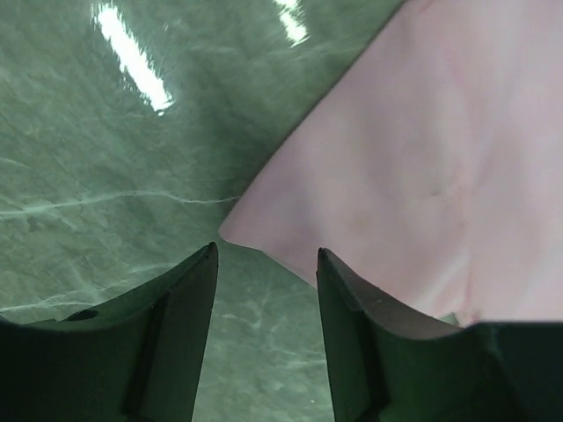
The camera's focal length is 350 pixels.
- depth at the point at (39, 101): 14.2 cm
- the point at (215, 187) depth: 17.0 cm
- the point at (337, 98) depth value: 15.7 cm
